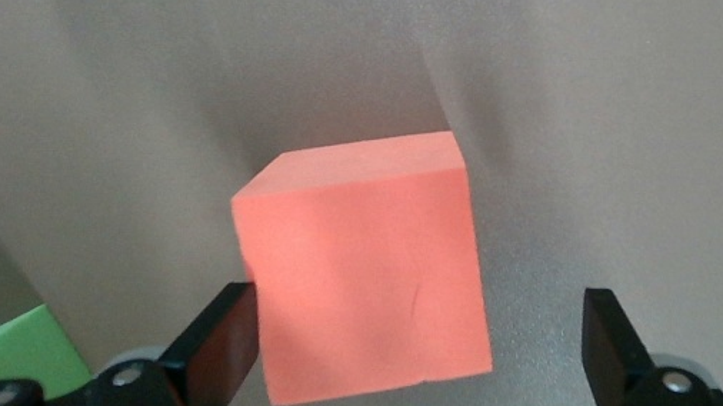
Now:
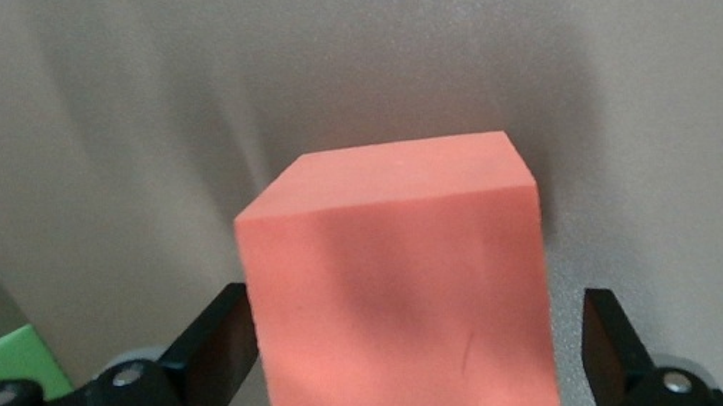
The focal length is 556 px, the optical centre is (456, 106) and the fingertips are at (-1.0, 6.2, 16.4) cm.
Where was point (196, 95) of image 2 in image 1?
[193, 102]
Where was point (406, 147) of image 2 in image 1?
[370, 145]
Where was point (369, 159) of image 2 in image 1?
[340, 154]
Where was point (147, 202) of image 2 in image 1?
[150, 194]
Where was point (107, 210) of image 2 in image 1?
[114, 202]
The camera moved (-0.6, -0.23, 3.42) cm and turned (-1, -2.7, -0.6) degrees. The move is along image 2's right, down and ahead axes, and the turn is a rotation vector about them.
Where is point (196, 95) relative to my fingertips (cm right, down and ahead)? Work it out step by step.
In image 1: (193, 102)
Lens distortion: small
With the camera's turn undone = (193, 102) rotated by (1, 2.7, 0.6) degrees = (224, 90)
Shift in x = 224 − 196 = 28 px
Pixels from centre = 224 − 456 = -232 px
Depth = (focal length × move right − pixels from centre × move ahead) ÷ shift = (556 × (-0.6) − (-232) × 3.42) ÷ 28 = (-333.6 − (-793.44)) ÷ 28 = 459.84 ÷ 28 = 16.4 cm
Right of the camera = (x − centre x) × depth ÷ focal length = (196 − 456) × 16.4 ÷ 556 = -7.7 cm
Down from the camera = (y − centre y) × depth ÷ focal length = (95 − 106) × 16.4 ÷ 556 = -0.3 cm
Offset = (right, down, depth) − fingertips = (-7.7, -0.3, 16.4) − (-1.0, 6.2, 16.4) = (-6.7, -6.5, 0.0) cm
Between the fingers? no
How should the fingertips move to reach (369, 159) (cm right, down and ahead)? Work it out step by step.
In image 1: (340, 154)
Lens distortion: small
With the camera's turn undone = (340, 154) rotated by (1, 2.7, 0.6) degrees = (367, 143)
Shift in y = 143 − 159 = -16 px
Pixels from centre = 143 − 106 = 37 px
Depth = (focal length × move down − pixels from centre × move ahead) ÷ shift = (556 × (-0.23) − 37 × 3.42) ÷ (-16) = (-127.88 − 126.54) ÷ (-16) = -254.42 ÷ (-16) = 15.9 cm
Right of the camera = (x − centre x) × depth ÷ focal length = (369 − 456) × 15.9 ÷ 556 = -2.5 cm
Down from the camera = (y − centre y) × depth ÷ focal length = (159 − 106) × 15.9 ÷ 556 = 1.5 cm
Offset = (right, down, depth) − fingertips = (-2.5, 1.5, 15.9) − (-1.0, 6.2, 16.4) = (-1.5, -4.7, -0.5) cm
Between the fingers? no
